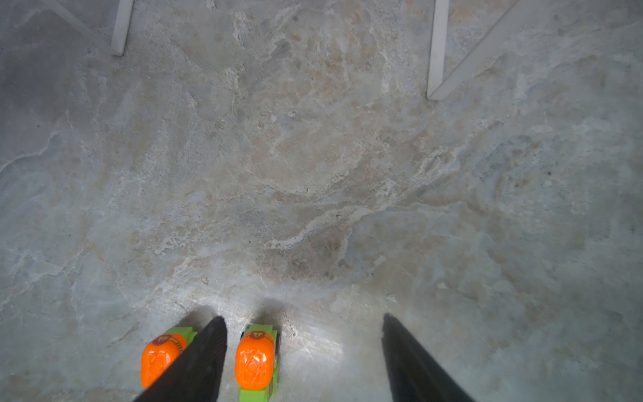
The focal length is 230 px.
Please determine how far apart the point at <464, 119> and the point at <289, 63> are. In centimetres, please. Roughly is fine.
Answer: ~16 cm
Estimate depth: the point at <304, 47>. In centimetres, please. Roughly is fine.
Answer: ~20 cm
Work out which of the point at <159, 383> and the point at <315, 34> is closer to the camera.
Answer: the point at <159, 383>
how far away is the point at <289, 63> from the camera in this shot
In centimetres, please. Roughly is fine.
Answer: ~20 cm
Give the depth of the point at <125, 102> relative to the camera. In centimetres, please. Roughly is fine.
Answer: ~20 cm
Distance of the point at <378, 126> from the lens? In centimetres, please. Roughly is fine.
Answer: ~20 cm
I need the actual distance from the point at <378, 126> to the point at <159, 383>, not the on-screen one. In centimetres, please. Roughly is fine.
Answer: ~20 cm
